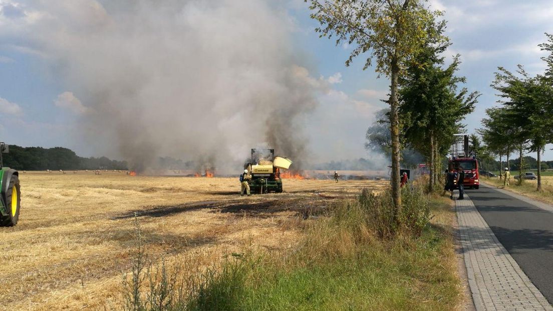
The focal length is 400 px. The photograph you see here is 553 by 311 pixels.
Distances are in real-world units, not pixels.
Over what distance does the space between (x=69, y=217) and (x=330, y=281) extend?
11.6 m

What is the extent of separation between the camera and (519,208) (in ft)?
53.4

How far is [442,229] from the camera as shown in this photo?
1042 centimetres

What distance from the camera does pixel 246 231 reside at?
10062 mm

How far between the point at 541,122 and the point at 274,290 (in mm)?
15977

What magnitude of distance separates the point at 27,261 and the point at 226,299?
4918mm

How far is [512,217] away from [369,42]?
9005mm

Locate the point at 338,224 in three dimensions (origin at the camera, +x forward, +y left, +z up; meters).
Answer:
(7.97, -1.25, -1.39)

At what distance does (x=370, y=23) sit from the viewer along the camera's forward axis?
8.41m

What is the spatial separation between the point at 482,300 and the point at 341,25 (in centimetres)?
594

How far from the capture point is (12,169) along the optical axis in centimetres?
1252

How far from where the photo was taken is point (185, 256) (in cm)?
671

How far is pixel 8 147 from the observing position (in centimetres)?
1154

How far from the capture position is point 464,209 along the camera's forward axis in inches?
643

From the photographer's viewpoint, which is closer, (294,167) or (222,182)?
(222,182)

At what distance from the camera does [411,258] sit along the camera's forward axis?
22.2ft

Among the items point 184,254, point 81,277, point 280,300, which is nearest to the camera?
point 280,300

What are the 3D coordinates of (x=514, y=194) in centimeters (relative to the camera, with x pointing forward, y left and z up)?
(2514, -1504, -246)

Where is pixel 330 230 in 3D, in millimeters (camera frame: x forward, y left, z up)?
(7301, -989, -1385)

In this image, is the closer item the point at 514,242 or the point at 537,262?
the point at 537,262

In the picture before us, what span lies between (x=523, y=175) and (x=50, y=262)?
3715 cm

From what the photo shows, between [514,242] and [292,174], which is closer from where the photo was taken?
[514,242]

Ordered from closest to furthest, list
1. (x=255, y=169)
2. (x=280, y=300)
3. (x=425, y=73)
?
(x=280, y=300) < (x=425, y=73) < (x=255, y=169)
